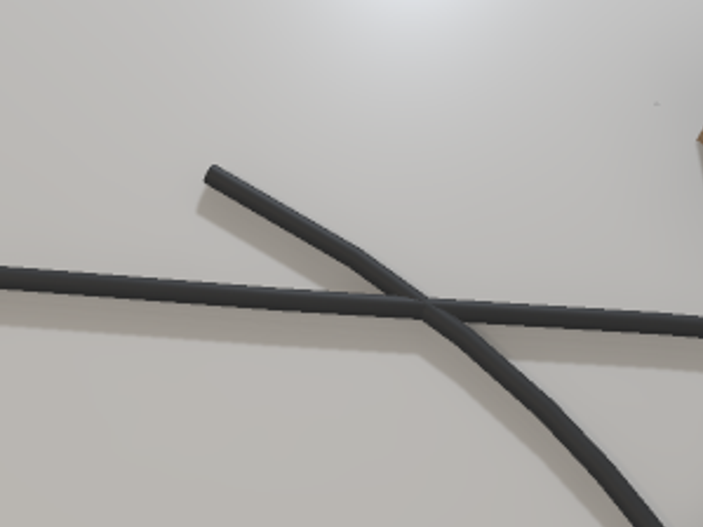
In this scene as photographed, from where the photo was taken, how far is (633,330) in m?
0.257

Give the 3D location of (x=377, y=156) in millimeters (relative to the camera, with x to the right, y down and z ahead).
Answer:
(6, -26, 280)

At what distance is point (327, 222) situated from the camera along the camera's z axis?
0.882 feet

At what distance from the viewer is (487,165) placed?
0.282 m

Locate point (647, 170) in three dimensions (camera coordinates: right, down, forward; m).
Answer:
(0.075, -0.023, 0.286)

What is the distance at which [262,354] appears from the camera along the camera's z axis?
0.817 ft

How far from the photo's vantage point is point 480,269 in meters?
0.266

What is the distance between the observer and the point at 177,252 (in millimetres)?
261

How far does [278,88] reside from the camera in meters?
0.289

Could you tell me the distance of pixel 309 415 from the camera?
242 millimetres

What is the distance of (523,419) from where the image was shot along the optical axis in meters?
0.246
